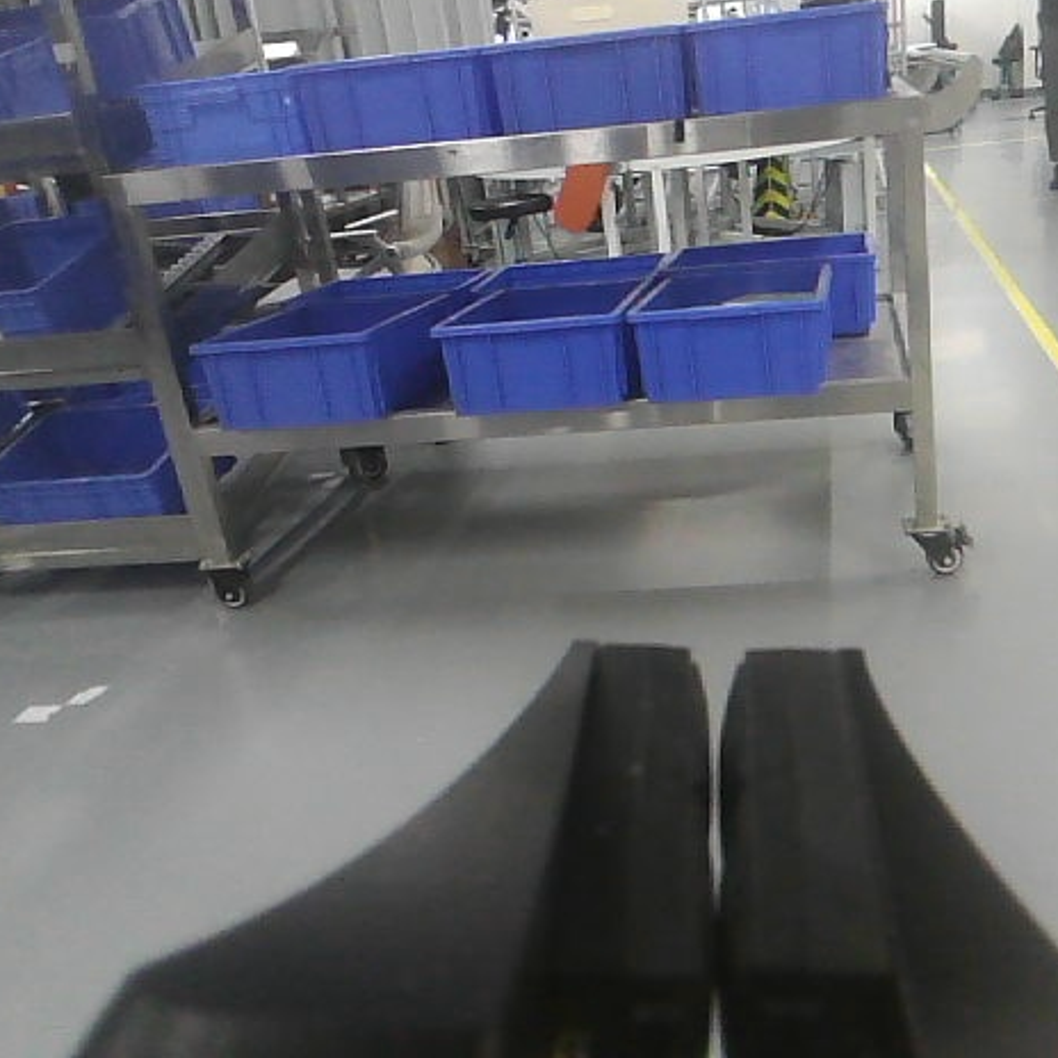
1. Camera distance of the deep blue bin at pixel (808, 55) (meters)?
About 1.93 m
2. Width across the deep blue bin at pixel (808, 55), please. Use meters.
About 0.16 m
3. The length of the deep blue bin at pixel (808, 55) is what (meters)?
About 0.33 m
